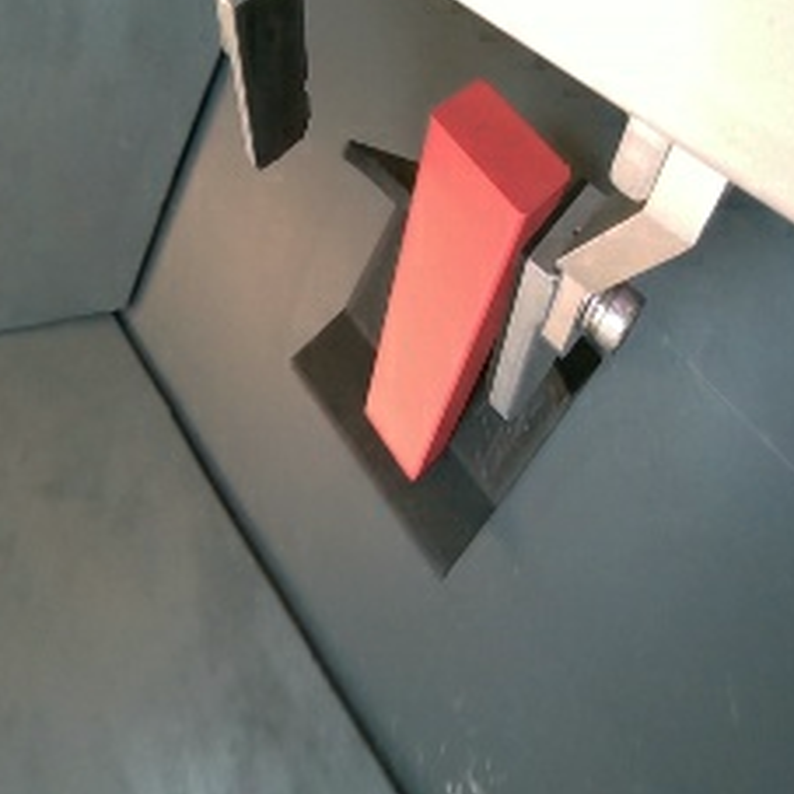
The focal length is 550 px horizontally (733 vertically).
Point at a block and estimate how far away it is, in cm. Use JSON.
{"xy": [487, 183], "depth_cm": 16.4}
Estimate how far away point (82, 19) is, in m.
0.342
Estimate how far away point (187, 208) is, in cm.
39.4
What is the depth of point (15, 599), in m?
0.365
